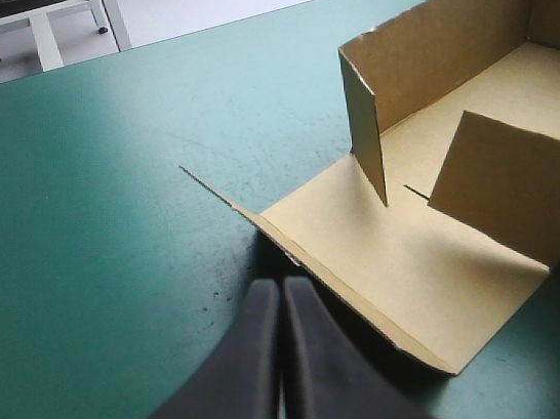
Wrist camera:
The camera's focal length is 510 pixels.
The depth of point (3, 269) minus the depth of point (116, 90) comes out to -7.4in.
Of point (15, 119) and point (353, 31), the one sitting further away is point (353, 31).
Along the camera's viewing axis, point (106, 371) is 12.5in out.
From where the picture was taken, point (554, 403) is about 11.2in away.
